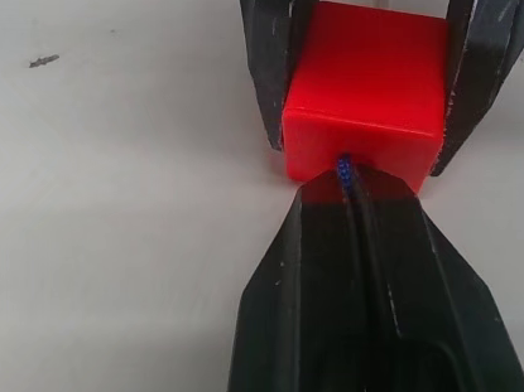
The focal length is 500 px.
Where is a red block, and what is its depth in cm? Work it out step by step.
Location: (368, 87)
Endpoints: (289, 89), (445, 103)
Span in the image = √((445 − 289)² + (103 − 89)²) = 157 px
Real span ≈ 3.0 cm
Depth = focal length × real span ÷ span in the image = 500 × 3.0 ÷ 157 = 9.6 cm
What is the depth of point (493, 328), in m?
0.060
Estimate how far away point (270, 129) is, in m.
0.106
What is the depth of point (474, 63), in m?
0.091
